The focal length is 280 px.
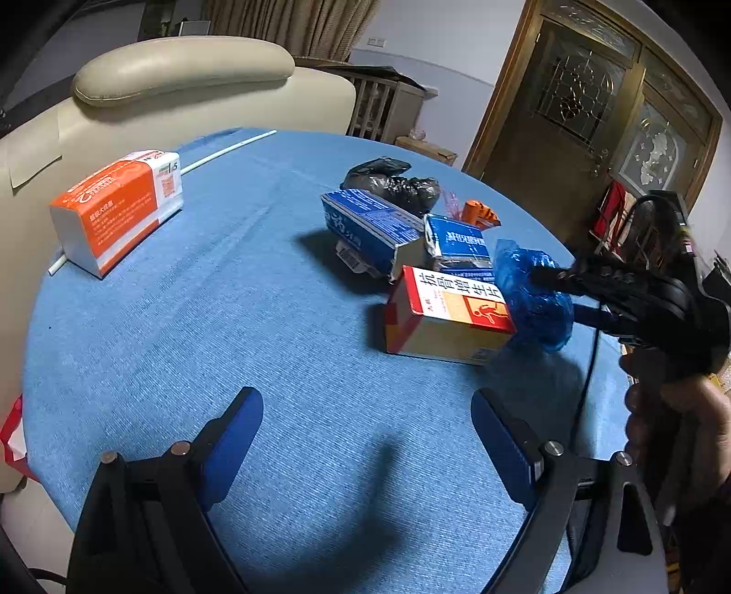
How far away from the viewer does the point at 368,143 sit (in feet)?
1.98

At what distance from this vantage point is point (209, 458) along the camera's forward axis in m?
0.06

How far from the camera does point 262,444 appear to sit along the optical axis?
13.0 centimetres

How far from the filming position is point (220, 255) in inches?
8.54

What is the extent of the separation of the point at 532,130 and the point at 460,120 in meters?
0.64

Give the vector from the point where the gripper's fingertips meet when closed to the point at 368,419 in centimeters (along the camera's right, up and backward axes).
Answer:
(0.2, -2.7, -2.5)

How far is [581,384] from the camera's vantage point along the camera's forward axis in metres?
0.22

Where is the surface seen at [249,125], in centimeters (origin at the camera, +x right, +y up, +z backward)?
(-26.8, 43.9, -50.8)

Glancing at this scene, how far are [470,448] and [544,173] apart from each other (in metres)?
2.51

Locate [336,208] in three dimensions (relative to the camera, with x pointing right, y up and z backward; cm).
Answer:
(-2.3, 8.4, -21.3)

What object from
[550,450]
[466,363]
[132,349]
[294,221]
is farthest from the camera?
[294,221]

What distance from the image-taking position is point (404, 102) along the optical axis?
5.405 feet

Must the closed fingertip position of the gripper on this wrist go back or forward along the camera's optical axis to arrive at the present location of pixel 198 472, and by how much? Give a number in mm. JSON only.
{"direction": "back", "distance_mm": 72}

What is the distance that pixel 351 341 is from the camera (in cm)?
19.1

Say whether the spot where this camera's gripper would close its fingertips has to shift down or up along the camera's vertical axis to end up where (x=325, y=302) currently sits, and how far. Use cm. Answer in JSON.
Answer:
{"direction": "up", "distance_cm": 4.3}

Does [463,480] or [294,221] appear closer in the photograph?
[463,480]

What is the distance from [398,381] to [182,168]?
422 mm

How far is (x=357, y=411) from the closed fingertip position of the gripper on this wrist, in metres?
0.04

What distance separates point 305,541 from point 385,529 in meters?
0.04

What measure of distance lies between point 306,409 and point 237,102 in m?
0.64

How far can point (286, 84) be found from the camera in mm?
507

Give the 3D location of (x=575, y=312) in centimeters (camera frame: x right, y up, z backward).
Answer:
(21.5, 0.1, -22.5)

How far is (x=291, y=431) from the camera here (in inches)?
5.50

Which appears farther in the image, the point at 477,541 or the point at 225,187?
the point at 225,187

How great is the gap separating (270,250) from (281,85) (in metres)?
0.58

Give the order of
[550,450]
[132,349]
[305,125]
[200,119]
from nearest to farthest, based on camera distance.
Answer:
[550,450] < [132,349] < [200,119] < [305,125]
